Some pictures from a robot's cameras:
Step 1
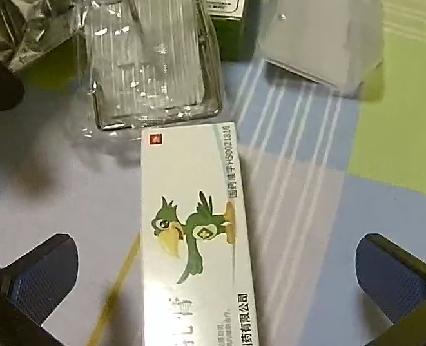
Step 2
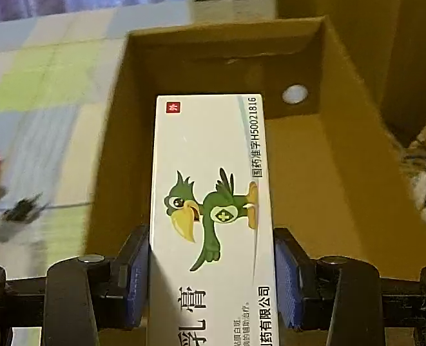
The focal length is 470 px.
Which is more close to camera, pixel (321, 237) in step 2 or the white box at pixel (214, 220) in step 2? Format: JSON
{"answer": "white box at pixel (214, 220) in step 2"}

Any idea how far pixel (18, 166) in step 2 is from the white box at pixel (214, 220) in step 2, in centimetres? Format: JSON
{"answer_cm": 45.7}

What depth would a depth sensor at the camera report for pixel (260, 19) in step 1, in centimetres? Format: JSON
{"answer_cm": 25.5}

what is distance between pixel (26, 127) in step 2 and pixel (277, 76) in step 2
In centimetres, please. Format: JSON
{"answer_cm": 31.9}

